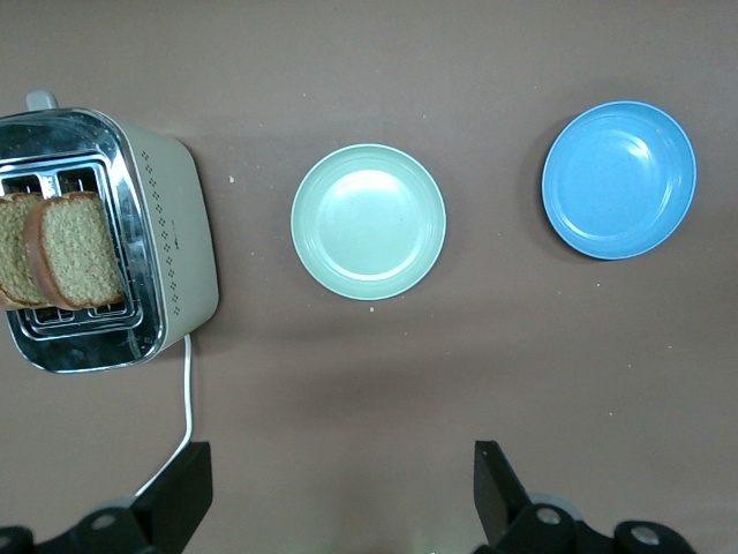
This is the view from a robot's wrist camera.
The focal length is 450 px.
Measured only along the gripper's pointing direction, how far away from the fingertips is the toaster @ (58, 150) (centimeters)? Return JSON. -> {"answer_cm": 25.4}
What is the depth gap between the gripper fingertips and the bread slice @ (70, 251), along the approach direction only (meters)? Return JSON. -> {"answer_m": 0.236}
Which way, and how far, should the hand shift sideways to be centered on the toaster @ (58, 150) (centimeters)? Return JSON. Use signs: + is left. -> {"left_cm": 27.7}
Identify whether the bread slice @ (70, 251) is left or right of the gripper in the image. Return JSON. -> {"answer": "left"}
